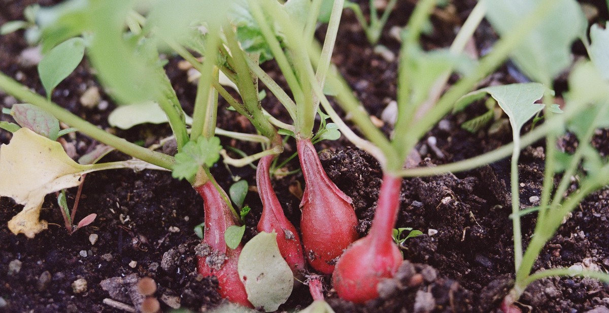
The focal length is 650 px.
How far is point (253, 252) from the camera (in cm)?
25.8
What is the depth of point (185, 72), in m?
0.382
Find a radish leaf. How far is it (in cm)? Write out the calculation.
Pixel: (60, 63)
Opposite edges: (42, 85), (81, 38)
Span in the image = sqrt((81 - 42)^2 + (85 - 38)^2) = 61 px
Actual span ≈ 2.7 cm
Depth = focal length * actual span / span in the image = 650 * 2.7 / 61 = 28.8 cm
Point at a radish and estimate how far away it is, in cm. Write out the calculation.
Pixel: (323, 213)
Opposite edges: (310, 140), (333, 270)
Span in the image = sqrt((333 - 310)^2 + (270 - 140)^2) = 132 px
Actual span ≈ 5.5 cm
Depth = focal length * actual span / span in the image = 650 * 5.5 / 132 = 27.1 cm
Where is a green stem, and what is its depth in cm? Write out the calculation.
Pixel: (499, 151)
Opposite edges: (402, 175), (584, 107)
Span in the image = sqrt((584 - 402)^2 + (175 - 107)^2) = 194 px
Actual span ≈ 6.3 cm
Depth = focal length * actual span / span in the image = 650 * 6.3 / 194 = 21.1 cm
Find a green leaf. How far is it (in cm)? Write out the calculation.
Pixel: (139, 115)
Opposite edges: (107, 116), (192, 118)
Span in the image = sqrt((192 - 107)^2 + (118 - 116)^2) = 85 px
Actual span ≈ 4.4 cm
Depth = focal length * actual span / span in the image = 650 * 4.4 / 85 = 33.6 cm
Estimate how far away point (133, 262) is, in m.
0.289
